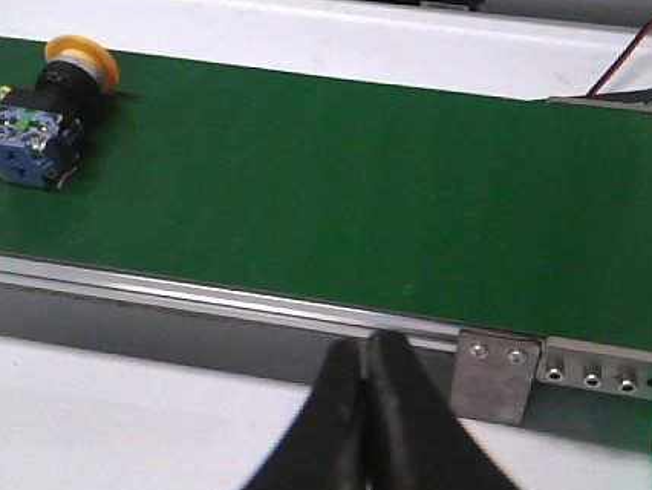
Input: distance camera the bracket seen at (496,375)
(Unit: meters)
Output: around 0.325 m
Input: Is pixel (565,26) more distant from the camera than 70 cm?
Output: no
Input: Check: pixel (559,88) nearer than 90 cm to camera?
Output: yes
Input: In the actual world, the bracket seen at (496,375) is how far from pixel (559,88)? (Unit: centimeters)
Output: around 25.9 cm
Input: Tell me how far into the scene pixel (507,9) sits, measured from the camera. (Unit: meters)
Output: around 0.562 m
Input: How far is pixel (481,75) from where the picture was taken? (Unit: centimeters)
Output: around 51.6 cm
